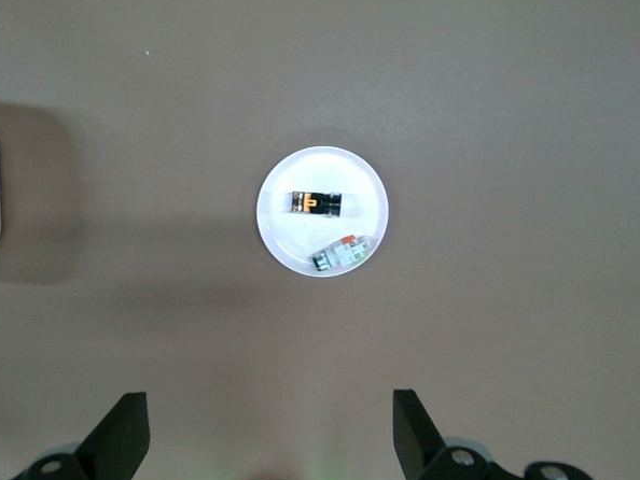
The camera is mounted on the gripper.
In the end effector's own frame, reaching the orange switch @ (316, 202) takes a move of 4.0 cm right, 7.2 cm up and 41.4 cm forward.
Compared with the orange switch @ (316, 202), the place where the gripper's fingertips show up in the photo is lower.
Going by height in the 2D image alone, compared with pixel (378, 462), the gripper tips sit higher.
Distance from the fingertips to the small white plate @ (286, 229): 44.9 cm.
